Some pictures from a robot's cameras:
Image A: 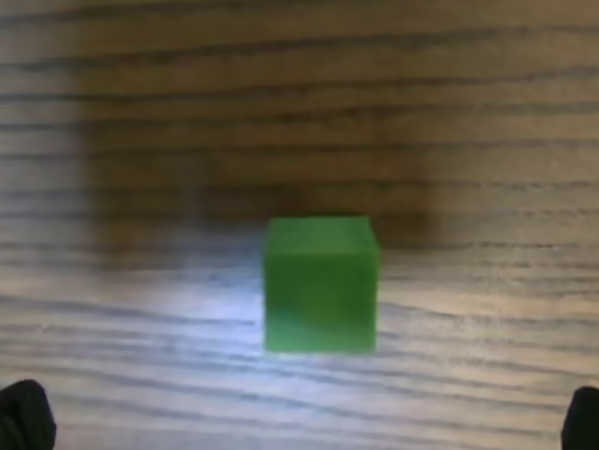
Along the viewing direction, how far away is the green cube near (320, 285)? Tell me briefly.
Around 0.119 meters.
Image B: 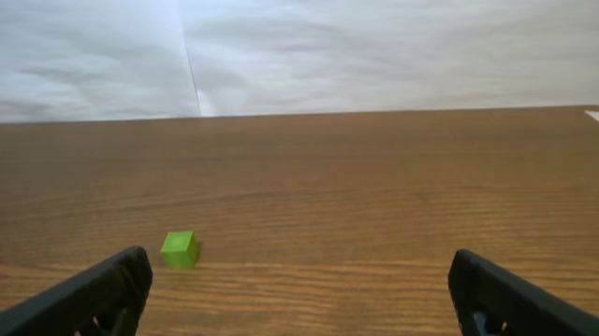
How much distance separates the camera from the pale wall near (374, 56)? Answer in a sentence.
I'd estimate 0.571 meters.
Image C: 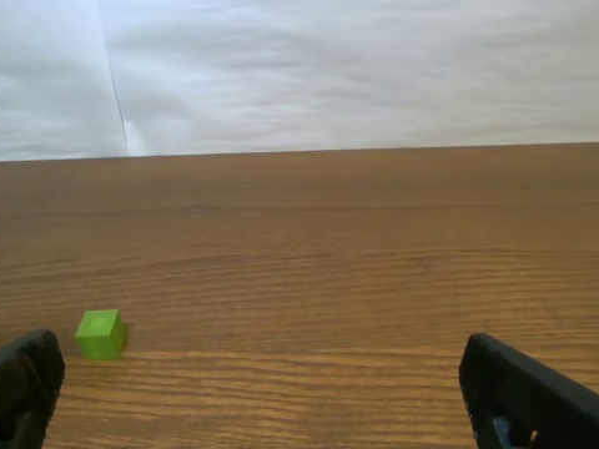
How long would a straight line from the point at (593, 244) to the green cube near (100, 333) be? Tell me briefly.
Roughly 0.467 meters in a straight line.
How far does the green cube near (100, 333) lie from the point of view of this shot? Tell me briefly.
About 0.292 meters from the camera.
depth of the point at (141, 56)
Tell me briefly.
Somewhere near 0.550 meters.
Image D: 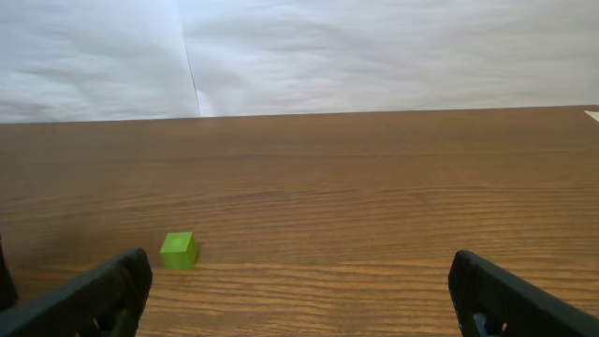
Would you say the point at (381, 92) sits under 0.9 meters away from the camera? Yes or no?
Yes.
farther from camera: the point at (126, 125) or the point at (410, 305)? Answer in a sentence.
I'd go with the point at (126, 125).
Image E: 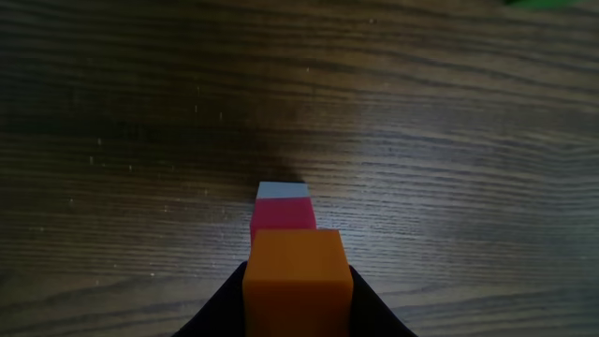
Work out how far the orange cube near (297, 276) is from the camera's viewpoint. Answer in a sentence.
That's 0.074 meters.
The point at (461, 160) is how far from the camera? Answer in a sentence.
It's about 0.168 meters away.
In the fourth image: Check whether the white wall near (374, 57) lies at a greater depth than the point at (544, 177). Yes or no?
Yes.
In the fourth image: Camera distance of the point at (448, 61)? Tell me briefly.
Looks like 0.571 meters.
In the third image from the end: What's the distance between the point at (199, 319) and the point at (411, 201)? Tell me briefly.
~0.298 meters
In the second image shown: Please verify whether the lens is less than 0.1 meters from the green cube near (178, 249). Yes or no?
No.
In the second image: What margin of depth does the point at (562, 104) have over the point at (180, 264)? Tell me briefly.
Estimated 0.295 meters.
